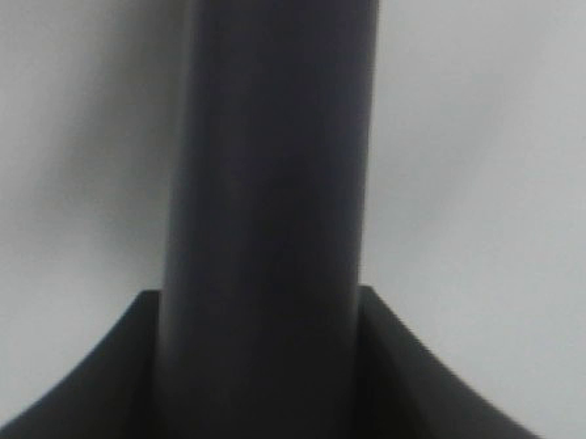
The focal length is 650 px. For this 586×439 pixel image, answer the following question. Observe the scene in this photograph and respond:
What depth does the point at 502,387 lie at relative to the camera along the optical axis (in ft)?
0.876

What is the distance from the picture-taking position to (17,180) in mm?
159

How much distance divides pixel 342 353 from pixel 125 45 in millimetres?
101

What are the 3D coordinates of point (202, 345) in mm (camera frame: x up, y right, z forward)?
(-17, -12, 89)

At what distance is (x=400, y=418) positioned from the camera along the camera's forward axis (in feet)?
0.275

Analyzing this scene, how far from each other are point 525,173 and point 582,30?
0.051 metres

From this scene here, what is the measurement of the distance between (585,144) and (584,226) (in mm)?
33

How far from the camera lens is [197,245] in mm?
89

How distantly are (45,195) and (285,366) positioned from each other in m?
0.099

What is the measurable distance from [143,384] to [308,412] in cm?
2.3

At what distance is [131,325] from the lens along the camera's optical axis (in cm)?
10.0

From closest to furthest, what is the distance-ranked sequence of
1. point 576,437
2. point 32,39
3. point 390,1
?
point 32,39
point 390,1
point 576,437

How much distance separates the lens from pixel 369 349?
9.9 cm

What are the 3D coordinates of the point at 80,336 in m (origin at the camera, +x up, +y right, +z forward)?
(-0.032, -0.059, 0.182)

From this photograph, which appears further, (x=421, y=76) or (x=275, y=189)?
(x=421, y=76)

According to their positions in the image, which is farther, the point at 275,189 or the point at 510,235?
the point at 510,235

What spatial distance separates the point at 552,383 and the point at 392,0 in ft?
0.572

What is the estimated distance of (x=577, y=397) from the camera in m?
0.290

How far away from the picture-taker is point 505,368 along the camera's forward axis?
0.865 feet

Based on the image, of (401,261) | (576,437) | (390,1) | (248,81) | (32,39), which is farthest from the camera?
(576,437)

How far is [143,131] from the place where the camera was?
0.168 m

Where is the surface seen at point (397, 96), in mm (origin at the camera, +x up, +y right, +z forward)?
(38, 32, 200)

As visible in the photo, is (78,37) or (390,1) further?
(390,1)
